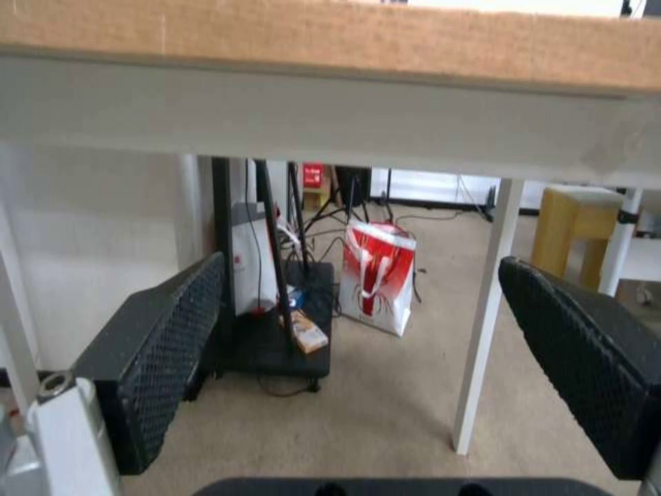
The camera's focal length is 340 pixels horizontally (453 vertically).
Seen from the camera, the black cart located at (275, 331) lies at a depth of 120 centimetres.
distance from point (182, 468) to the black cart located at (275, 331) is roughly 45 centimetres
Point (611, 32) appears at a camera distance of 13 centimetres.
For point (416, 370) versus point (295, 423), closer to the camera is point (295, 423).
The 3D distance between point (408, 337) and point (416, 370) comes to 18 centimetres.
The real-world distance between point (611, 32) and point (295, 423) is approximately 99 centimetres.
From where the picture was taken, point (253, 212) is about 119 centimetres away.
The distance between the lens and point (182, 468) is 85 centimetres.
